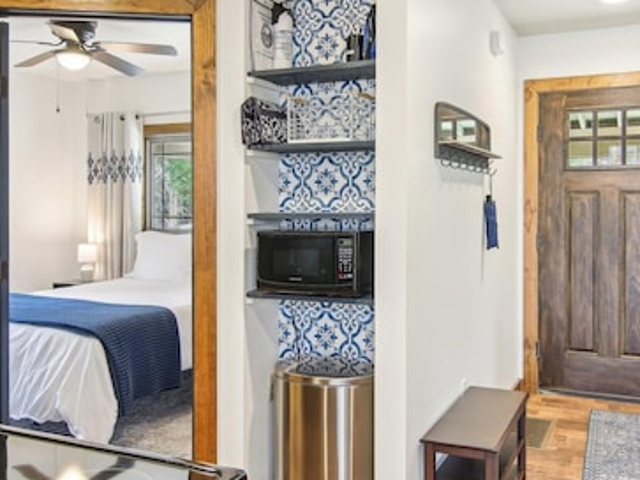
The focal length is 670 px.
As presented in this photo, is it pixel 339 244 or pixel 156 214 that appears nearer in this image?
pixel 339 244

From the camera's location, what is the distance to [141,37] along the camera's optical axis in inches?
194

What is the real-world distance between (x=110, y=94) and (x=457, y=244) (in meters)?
4.36

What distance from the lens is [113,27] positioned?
15.3ft

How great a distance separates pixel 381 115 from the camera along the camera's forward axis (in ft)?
7.92

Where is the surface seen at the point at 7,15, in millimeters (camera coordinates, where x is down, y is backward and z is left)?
(-888, -2688, 1226)

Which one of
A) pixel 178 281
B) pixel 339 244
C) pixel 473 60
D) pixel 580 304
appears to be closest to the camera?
pixel 339 244

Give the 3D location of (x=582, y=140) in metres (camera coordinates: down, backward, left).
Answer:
(-0.66, -4.32, -1.73)

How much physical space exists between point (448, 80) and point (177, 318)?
225 cm

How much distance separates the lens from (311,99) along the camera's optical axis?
281cm

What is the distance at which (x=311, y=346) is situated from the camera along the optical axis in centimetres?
299

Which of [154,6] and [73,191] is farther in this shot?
[73,191]

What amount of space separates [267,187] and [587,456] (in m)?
2.11

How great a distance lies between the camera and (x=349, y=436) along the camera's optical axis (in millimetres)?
2535

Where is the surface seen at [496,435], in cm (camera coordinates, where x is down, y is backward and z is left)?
(75, -261, -68)

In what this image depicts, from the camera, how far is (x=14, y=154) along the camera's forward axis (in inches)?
238

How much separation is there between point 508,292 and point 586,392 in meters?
0.87

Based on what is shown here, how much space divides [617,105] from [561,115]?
0.35 meters

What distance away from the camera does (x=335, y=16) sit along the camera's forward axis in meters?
2.84

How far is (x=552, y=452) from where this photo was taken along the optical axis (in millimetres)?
3470

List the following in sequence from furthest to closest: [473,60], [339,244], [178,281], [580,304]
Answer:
1. [178,281]
2. [580,304]
3. [473,60]
4. [339,244]

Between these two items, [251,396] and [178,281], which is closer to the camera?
[251,396]

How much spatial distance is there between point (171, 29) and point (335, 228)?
252 centimetres
